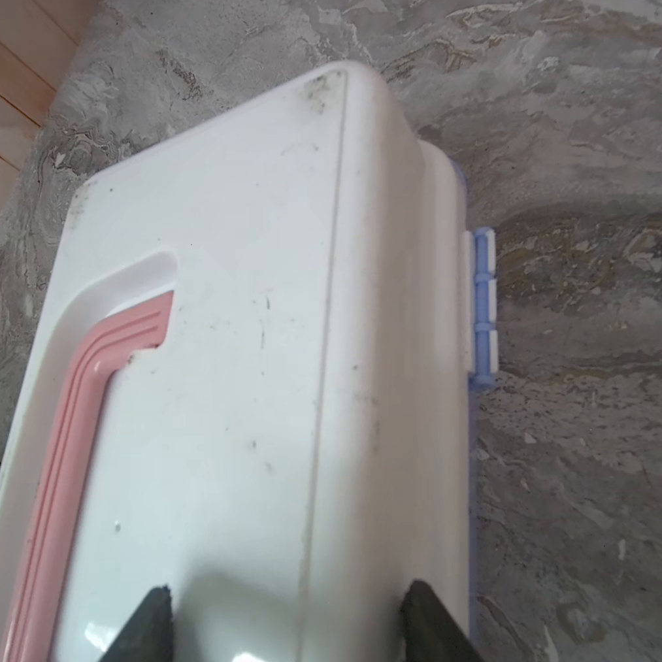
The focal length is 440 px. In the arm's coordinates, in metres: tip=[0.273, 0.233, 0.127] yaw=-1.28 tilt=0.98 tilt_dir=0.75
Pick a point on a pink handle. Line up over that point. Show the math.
Pink handle: pixel (127, 332)
Where the gripper would land: (272, 612)
Gap right in the picture ≈ -0.052 m
Gap up in the picture ≈ 0.073 m
Picture right, in the arm's axes = (cos(yaw), sin(yaw)) = (cos(-1.28), sin(-1.28)) = (0.287, -0.958)
Picture up, in the arm's axes = (-sin(yaw), cos(yaw)) = (0.958, 0.287)
Move = gap right · picture right + gap up · picture up = -0.052 · (0.287, -0.958) + 0.073 · (0.958, 0.287) = (0.055, 0.071) m
New position = tip + move = (0.273, 0.233) + (0.055, 0.071) = (0.328, 0.304) m
Length of the move = √(0.055² + 0.071²) = 0.090 m
Lined up before the move (within 0.02 m)? 0.090 ≥ 0.02, so no
